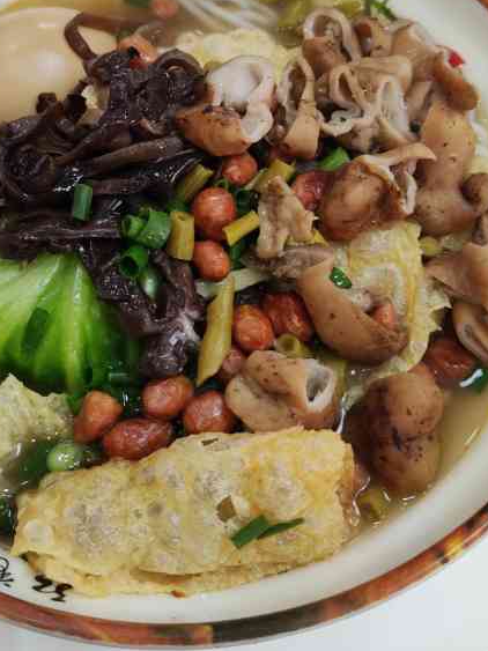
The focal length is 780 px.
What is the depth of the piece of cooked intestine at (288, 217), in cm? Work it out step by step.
Edges: (278, 175), (274, 259)
True span ≈ 2.2 cm
Apparent span = √((278 - 274)² + (259 - 175)²) = 84 px
Distance from the camera = focal length × true span / apparent span = 780 × 2.2 / 84 = 20.4 cm
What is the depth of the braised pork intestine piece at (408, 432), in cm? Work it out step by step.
Edges: (402, 371), (402, 499)
True span ≈ 3.1 cm
Apparent span = 499 - 371 = 128 px
Distance from the camera = focal length × true span / apparent span = 780 × 3.1 / 128 = 18.9 cm
